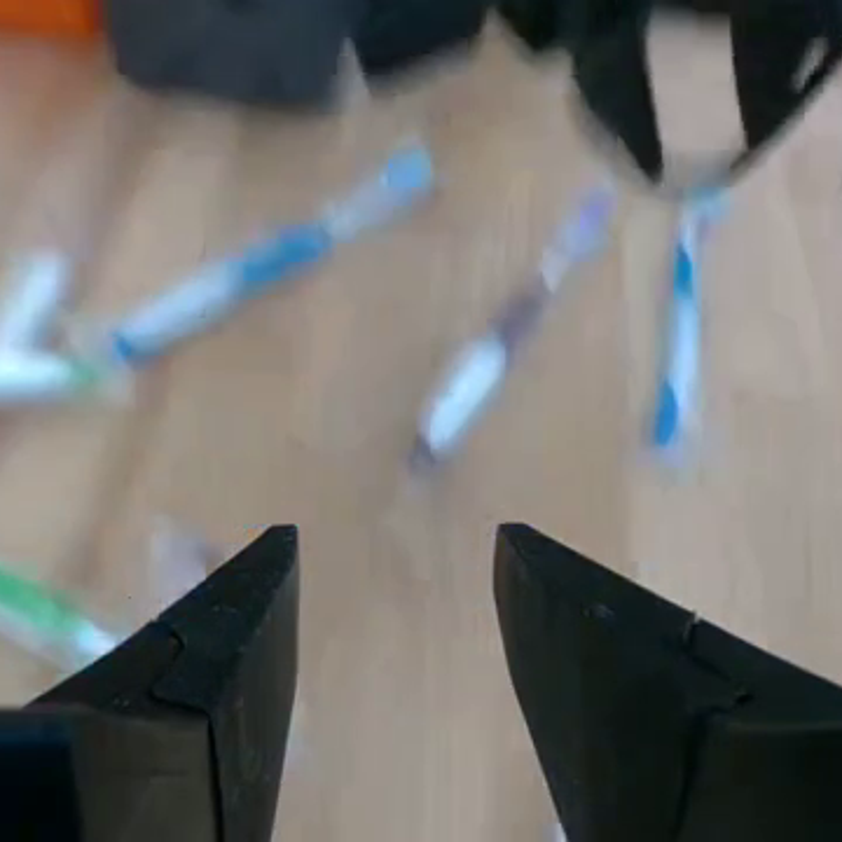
Prompt: The blue-bristled toothbrush near 674,422: nearer than 0.5m to the end effector's fingertips?
Response: yes

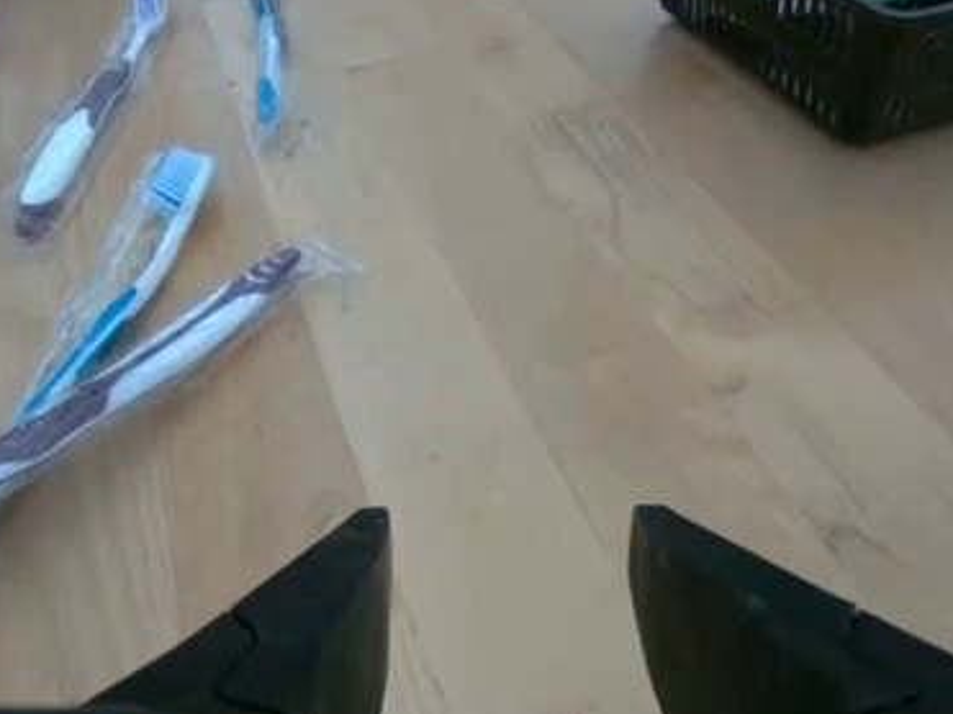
Prompt: The dark basket near 890,73: nearer than 0.4m to the end effector's fingertips?
Response: yes

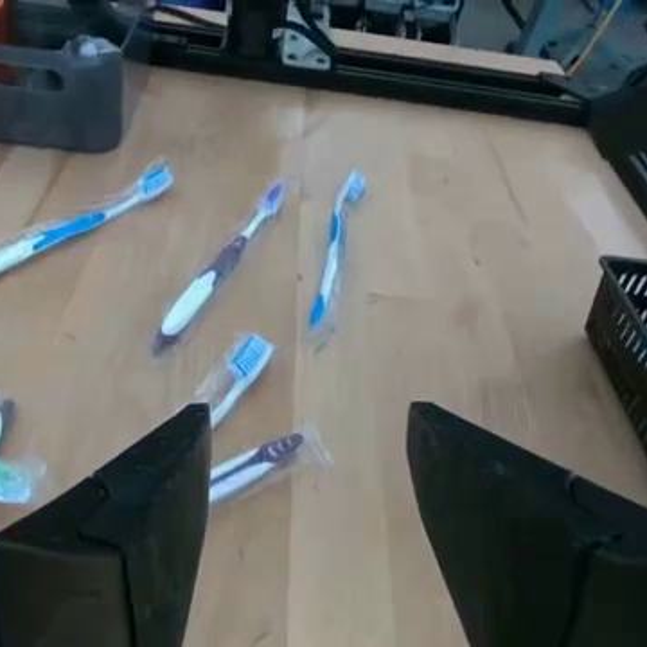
Prompt: The blue-and-white toothbrush near 42,239: nearer than 0.15m to the end effector's fingertips?
Response: no

